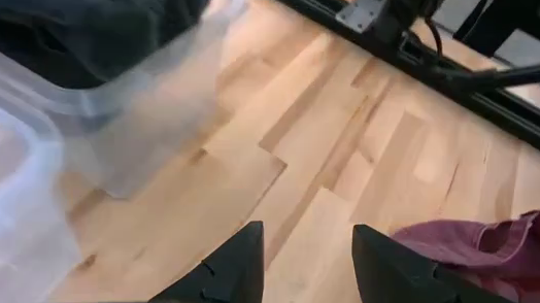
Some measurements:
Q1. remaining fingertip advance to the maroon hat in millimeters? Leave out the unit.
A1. 199

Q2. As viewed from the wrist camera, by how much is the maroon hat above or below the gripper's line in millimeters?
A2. down 155

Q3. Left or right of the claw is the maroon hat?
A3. right

